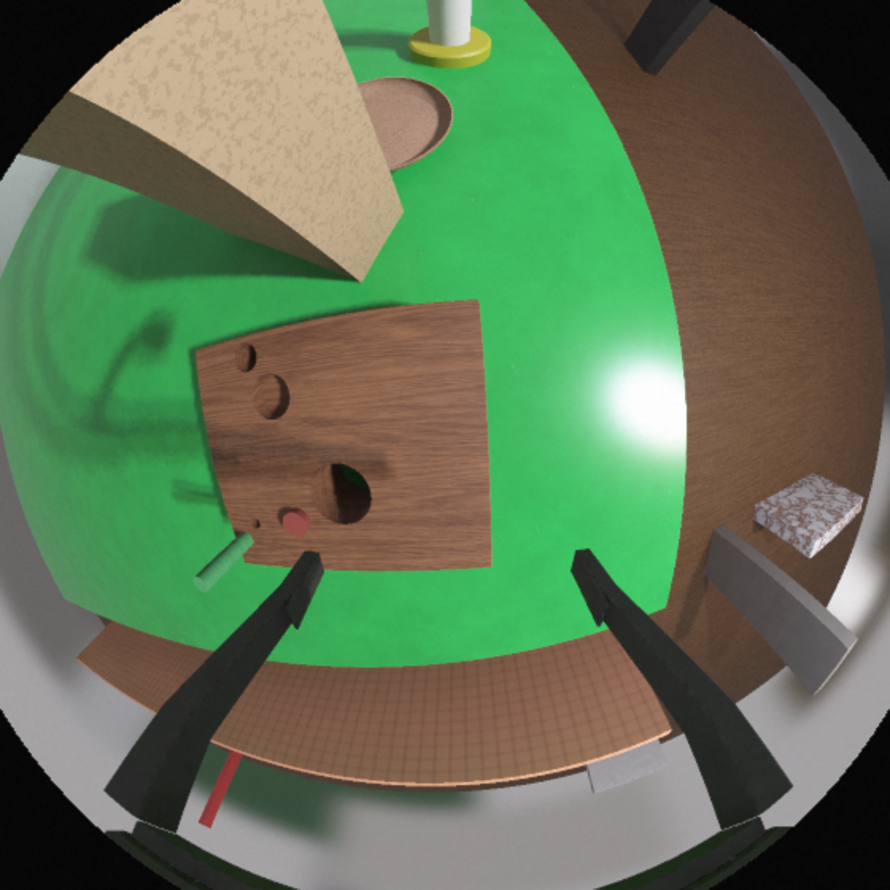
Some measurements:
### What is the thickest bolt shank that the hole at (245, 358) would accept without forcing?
20 mm

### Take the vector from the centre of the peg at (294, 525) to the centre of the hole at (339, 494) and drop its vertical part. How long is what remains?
43 mm

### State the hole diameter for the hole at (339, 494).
46 mm

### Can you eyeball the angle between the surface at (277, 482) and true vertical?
90°

